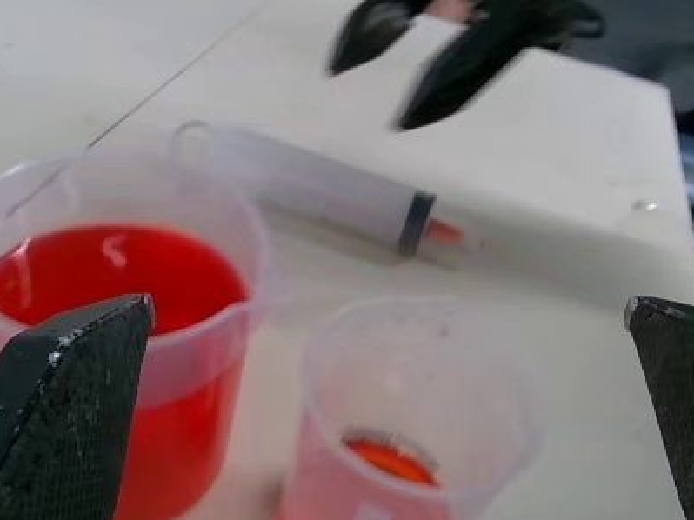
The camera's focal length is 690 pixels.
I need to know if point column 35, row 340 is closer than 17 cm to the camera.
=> yes
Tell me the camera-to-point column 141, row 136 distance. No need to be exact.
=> Point column 141, row 136 appears at a camera distance of 43 cm.
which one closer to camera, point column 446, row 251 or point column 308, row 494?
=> Looking at point column 446, row 251 and point column 308, row 494, the camera sits closer to point column 308, row 494.
